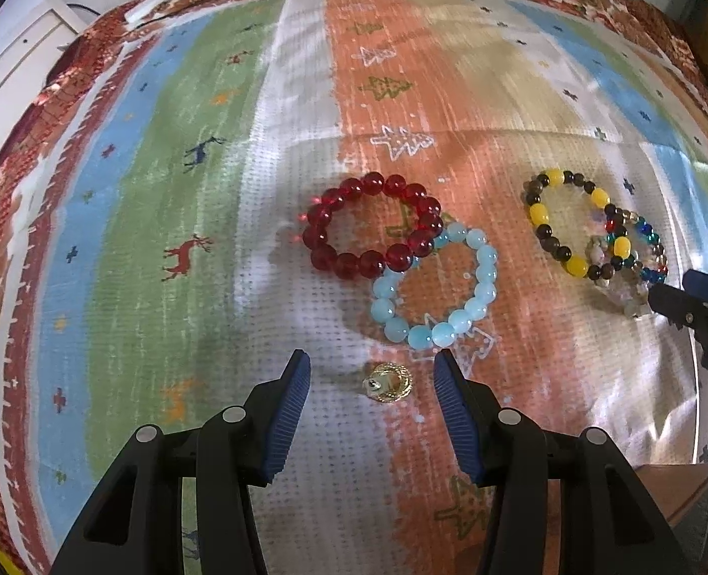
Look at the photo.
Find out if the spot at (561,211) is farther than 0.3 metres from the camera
No
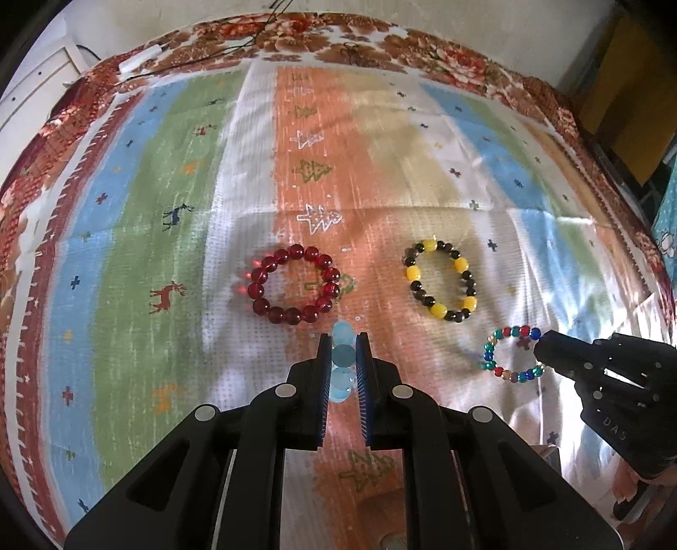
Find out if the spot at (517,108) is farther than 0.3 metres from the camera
Yes
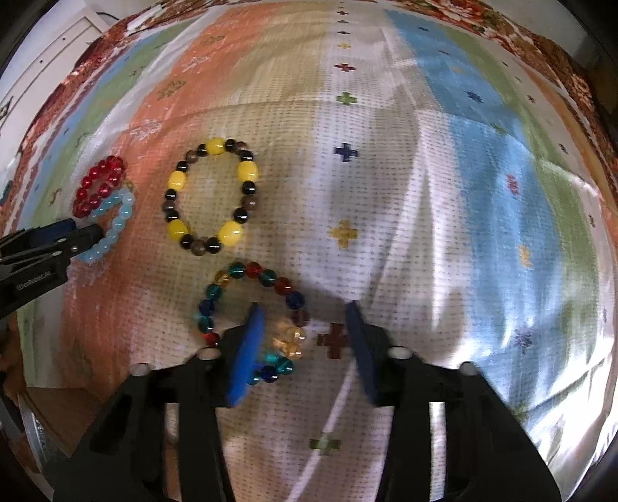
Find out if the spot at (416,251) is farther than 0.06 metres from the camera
Yes
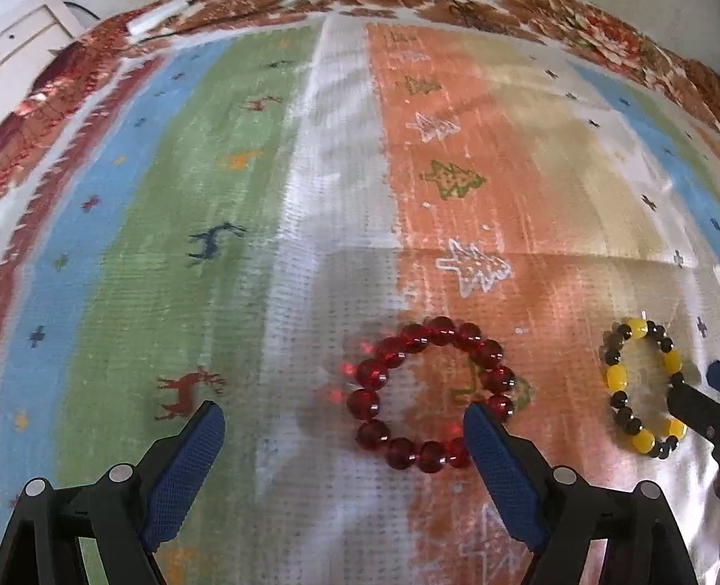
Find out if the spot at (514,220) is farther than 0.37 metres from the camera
No
